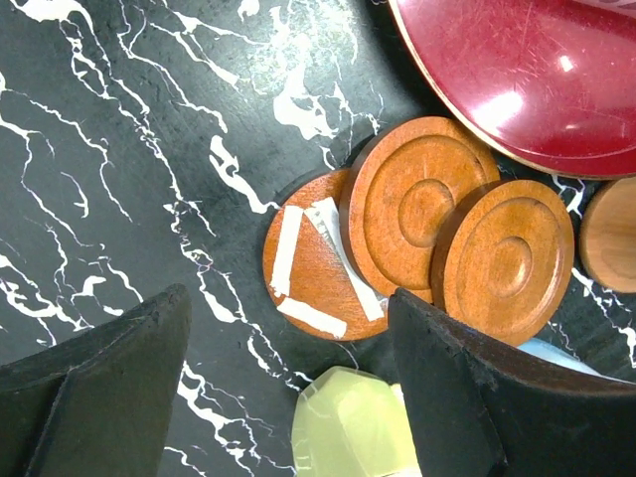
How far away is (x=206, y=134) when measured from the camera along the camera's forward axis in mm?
241

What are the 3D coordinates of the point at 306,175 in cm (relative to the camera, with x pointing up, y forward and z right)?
(3.8, 25.7, -0.7)

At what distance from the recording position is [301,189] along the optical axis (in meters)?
0.25

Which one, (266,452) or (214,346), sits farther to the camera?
(266,452)

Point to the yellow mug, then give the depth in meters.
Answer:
(359, 428), 0.215 meters

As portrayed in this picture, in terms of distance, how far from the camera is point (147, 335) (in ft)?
0.34

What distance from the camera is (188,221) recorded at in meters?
0.25

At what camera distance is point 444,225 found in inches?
10.30

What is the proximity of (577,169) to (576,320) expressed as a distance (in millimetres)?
122

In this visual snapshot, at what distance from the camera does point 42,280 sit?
242mm

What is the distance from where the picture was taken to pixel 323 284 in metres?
0.27

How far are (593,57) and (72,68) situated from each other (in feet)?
1.00

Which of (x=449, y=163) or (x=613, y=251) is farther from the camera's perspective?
(x=613, y=251)

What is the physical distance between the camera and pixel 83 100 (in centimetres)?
22.4

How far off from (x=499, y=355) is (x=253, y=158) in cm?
19.1

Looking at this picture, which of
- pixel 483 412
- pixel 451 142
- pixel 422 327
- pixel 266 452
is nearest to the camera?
pixel 483 412

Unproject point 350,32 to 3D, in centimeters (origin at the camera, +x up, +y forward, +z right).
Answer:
(11.6, 24.3, 1.8)

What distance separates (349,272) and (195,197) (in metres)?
0.10
